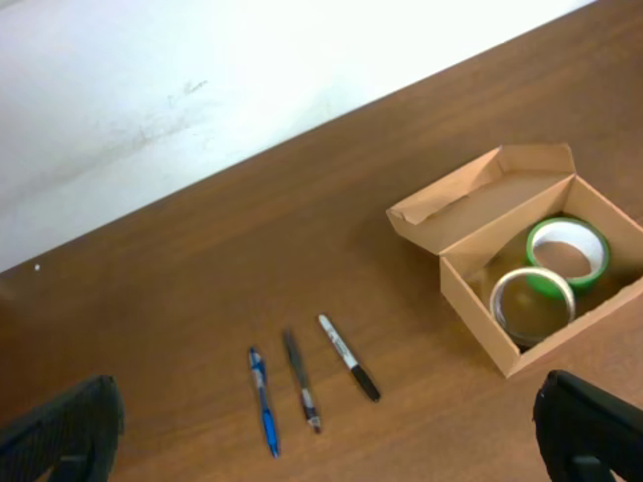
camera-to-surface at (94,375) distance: 64.0 centimeters.
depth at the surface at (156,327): 65.5 centimeters.
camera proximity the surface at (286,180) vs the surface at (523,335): The surface at (523,335).
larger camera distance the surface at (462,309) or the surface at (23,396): The surface at (23,396).
